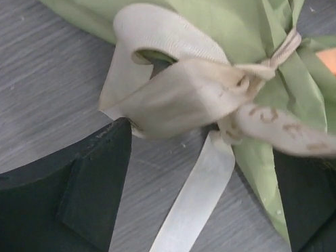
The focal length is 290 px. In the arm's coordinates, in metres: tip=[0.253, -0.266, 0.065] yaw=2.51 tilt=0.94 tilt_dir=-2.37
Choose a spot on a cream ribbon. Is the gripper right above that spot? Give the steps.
Cream ribbon: at (189, 93)
Spot straight below the gripper: (185, 121)
Error right in the picture ≈ -0.009 m
Error up in the picture ≈ 0.016 m
Picture right, in the arm's axes = (cos(yaw), sin(yaw)) = (cos(2.51), sin(2.51)) = (-0.807, 0.590)
Picture up, in the arm's axes = (-sin(yaw), cos(yaw)) = (-0.590, -0.807)
Move = error right × picture right + error up × picture up = -0.009 × (-0.807, 0.590) + 0.016 × (-0.590, -0.807) = (-0.002, -0.018) m
New position = tip + move = (0.253, -0.266) + (-0.002, -0.018) = (0.251, -0.284) m
Length of the move = √((-0.002)² + (-0.018)²) = 0.018 m
Lined up (within 0.02 m)? 0.018 < 0.02, so yes
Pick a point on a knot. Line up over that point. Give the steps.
Knot: at (260, 68)
Spot straight below the gripper: (185, 121)
Error right in the picture ≈ 0.025 m
Error up in the picture ≈ 0.028 m
Picture right, in the arm's axes = (cos(yaw), sin(yaw)) = (cos(2.51), sin(2.51)) = (-0.807, 0.590)
Picture up, in the arm's axes = (-sin(yaw), cos(yaw)) = (-0.590, -0.807)
Move = error right × picture right + error up × picture up = 0.025 × (-0.807, 0.590) + 0.028 × (-0.590, -0.807) = (-0.037, -0.008) m
New position = tip + move = (0.253, -0.266) + (-0.037, -0.008) = (0.216, -0.274) m
Length of the move = √((-0.037)² + (-0.008)²) = 0.038 m
Lined up to begin with (within 0.02 m)? 0.038 ≥ 0.02, so no
